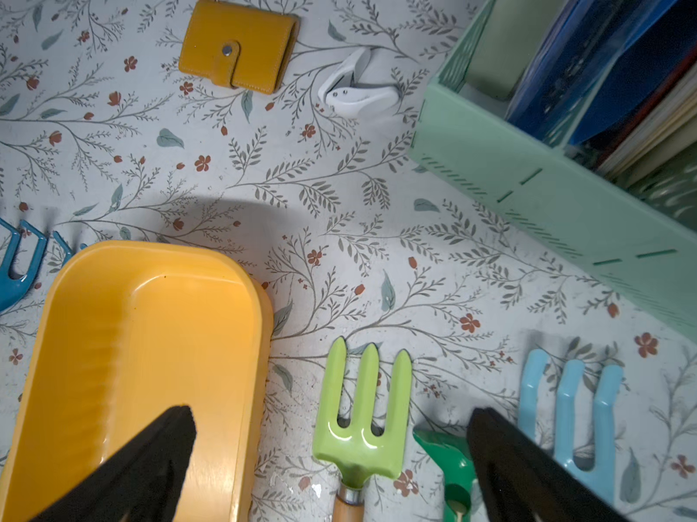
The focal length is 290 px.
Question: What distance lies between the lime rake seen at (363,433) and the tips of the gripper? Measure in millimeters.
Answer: roughly 162 millimeters

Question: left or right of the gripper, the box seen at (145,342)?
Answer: Looks like left.

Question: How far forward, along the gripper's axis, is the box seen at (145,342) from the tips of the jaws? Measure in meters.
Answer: About 0.14 meters, forward only.

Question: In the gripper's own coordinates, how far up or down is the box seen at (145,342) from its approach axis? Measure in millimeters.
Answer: The TCP, moving up or down in the gripper's frame to center on the box seen at (145,342), needs to go 97 millimeters down.

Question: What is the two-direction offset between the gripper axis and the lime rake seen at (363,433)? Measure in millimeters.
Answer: It's 22 millimeters right and 135 millimeters down in the gripper's frame.

